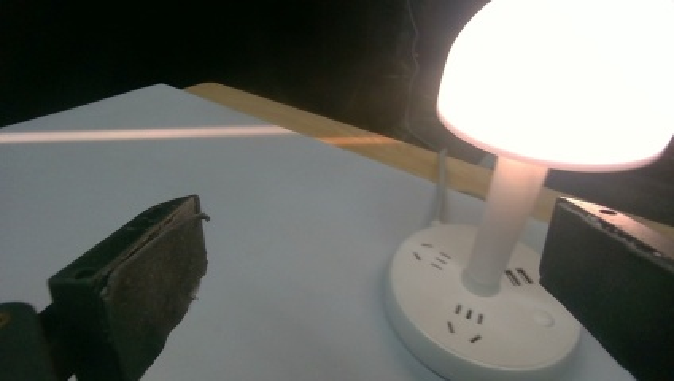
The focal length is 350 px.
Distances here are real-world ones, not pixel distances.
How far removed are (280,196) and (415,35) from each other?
61.19 inches

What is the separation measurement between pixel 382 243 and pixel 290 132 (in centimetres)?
23.0

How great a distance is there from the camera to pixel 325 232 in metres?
0.302

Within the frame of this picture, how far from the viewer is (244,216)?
0.317 m

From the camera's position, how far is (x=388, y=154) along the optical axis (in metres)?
0.452

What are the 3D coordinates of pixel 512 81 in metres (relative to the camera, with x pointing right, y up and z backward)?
(0.065, 0.040, -0.127)

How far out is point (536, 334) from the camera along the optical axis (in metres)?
0.191

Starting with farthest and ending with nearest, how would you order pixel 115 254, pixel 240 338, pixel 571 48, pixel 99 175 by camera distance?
pixel 99 175, pixel 240 338, pixel 571 48, pixel 115 254

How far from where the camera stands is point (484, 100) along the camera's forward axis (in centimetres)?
13.5

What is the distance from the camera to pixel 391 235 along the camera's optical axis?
300 mm

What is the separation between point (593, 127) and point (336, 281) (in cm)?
18.8

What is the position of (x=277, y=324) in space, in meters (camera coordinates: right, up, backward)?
(-0.039, -0.089, -0.228)

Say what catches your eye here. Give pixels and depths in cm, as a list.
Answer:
- shade [563,78]: 12.0 cm

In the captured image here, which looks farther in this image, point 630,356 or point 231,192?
point 231,192

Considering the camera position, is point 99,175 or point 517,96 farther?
point 99,175

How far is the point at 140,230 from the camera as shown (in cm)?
6.9

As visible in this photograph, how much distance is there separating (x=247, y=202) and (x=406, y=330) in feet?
0.642

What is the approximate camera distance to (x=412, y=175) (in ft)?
1.247
